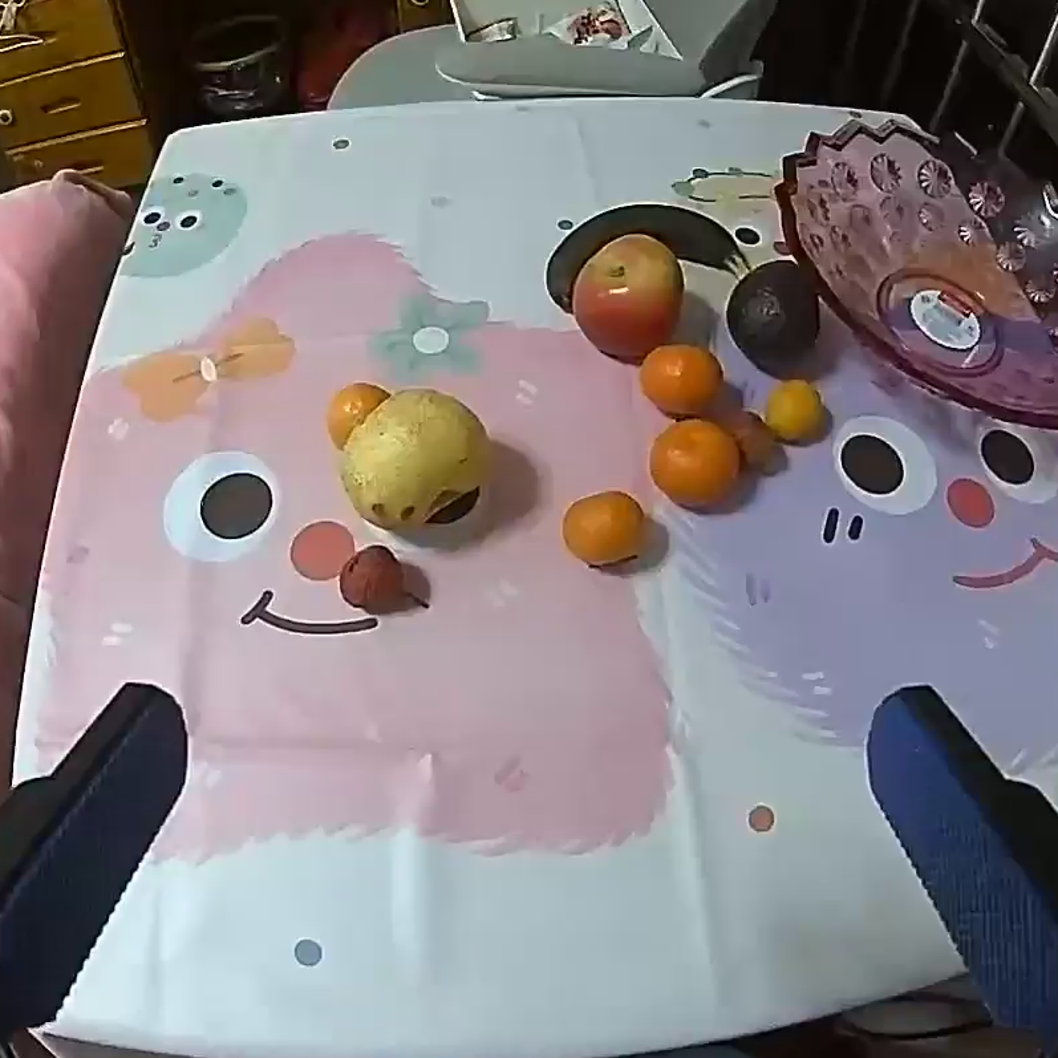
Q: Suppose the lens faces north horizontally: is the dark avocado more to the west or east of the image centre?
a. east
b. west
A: a
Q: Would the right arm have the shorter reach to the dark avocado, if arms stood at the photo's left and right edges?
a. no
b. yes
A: b
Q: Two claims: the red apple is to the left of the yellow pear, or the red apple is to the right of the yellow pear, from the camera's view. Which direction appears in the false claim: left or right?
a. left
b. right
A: a
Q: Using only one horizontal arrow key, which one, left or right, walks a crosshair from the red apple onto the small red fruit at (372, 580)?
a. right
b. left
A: b
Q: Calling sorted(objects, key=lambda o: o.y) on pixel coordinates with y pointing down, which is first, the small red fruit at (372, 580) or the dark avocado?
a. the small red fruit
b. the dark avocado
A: b
